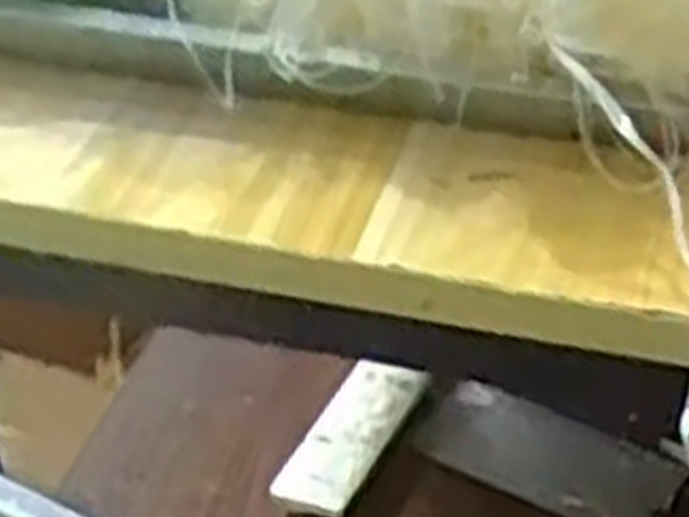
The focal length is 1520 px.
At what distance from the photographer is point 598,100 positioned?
642mm

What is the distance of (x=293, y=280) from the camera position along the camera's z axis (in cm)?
67.0

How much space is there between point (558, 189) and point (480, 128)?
2.01 inches

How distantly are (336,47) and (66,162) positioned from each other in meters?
0.131

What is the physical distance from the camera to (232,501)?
952 millimetres

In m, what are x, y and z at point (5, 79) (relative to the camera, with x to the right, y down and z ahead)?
(-0.161, -0.087, 0.766)

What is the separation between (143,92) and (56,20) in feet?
0.169

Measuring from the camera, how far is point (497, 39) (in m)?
0.677

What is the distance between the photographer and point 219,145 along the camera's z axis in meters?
0.727

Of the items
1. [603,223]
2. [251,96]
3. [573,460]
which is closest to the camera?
[603,223]

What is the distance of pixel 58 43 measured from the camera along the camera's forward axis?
75.3 centimetres

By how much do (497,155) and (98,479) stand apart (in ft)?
1.304

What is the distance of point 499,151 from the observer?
70.4 centimetres

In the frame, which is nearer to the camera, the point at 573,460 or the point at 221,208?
the point at 221,208

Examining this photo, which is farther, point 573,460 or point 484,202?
point 573,460

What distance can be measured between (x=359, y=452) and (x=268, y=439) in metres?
0.057

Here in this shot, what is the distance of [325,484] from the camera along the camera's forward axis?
0.947 metres

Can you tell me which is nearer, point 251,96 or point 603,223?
point 603,223

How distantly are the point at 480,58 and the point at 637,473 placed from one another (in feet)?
1.198

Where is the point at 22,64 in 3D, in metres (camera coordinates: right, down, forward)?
(-0.154, -0.095, 0.770)

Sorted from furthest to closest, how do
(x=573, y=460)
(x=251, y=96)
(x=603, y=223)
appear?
(x=573, y=460), (x=251, y=96), (x=603, y=223)

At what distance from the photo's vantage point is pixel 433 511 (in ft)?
2.912

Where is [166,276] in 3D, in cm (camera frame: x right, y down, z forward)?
(-7.7, 0.7, 69.2)
